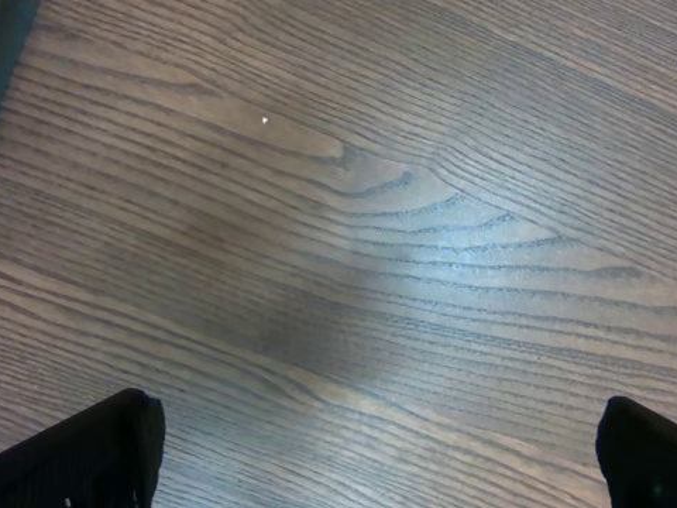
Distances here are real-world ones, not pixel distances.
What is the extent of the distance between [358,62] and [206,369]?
185mm

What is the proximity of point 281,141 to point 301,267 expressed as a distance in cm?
6.8

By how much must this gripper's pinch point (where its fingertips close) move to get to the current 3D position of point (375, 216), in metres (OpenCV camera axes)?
(0.014, -0.055, 0.156)

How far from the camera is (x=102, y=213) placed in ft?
0.819

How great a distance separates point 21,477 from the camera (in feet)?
0.214

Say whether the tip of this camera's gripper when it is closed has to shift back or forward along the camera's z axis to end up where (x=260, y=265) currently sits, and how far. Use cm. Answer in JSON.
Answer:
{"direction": "forward", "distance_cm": 15.7}

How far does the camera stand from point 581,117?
249 mm

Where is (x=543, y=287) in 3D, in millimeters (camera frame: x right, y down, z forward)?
(118, 19, 253)

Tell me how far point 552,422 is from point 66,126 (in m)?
0.311

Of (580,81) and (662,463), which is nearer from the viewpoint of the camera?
(662,463)

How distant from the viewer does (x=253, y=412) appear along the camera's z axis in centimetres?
25.5

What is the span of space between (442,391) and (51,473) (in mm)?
215

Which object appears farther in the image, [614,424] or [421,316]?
[421,316]

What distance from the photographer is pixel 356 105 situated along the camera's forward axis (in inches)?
9.77

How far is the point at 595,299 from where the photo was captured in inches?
9.97

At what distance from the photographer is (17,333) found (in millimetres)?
252

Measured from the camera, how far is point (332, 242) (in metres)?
0.251

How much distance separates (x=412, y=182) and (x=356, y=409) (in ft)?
0.426

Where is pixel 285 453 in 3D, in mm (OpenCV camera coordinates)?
(-29, 111, 256)

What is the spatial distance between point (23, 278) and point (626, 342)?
0.335m

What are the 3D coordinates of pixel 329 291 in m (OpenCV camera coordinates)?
(-0.004, 0.020, 0.252)

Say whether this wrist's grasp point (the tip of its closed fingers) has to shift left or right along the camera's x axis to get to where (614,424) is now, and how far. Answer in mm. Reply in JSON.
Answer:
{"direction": "right", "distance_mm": 48}

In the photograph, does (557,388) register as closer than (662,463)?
No

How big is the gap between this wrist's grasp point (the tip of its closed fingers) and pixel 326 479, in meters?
0.187

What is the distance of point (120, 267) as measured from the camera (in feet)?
0.823
